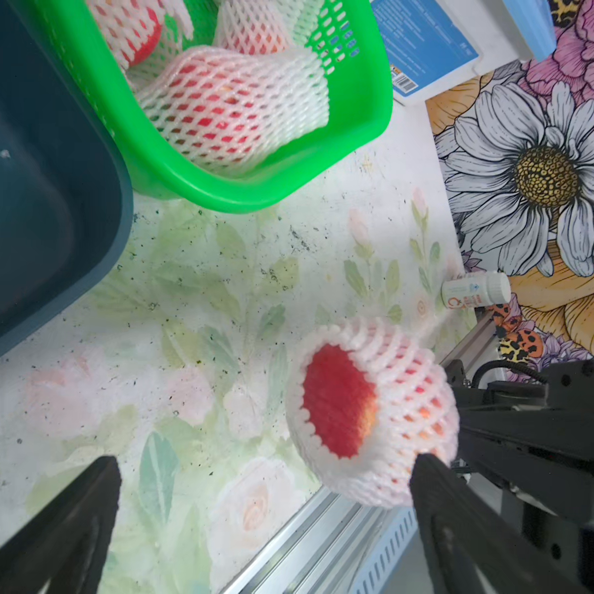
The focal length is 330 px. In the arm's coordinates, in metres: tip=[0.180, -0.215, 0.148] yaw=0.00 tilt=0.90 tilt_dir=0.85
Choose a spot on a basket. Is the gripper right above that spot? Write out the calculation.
Basket: at (344, 42)
Where the gripper would land: (121, 407)
Error right in the picture ≈ 0.150 m
Error up in the picture ≈ 0.281 m
Picture right, in the arm's axes = (cos(yaw), sin(yaw)) = (cos(0.00), sin(0.00)) = (1.000, 0.000)
Picture up, in the arm's axes = (-sin(yaw), cos(yaw)) = (0.000, 1.000)
Move = error right * picture right + error up * picture up = 0.150 * (1.000, 0.000) + 0.281 * (0.000, 1.000) = (0.150, 0.281) m
Target = tip + move = (0.180, -0.215) + (0.150, 0.281) = (0.330, 0.066) m
Distance to move = sqrt(0.150^2 + 0.281^2) = 0.319 m
Lined up (within 0.02 m)? 0.319 >= 0.02, so no
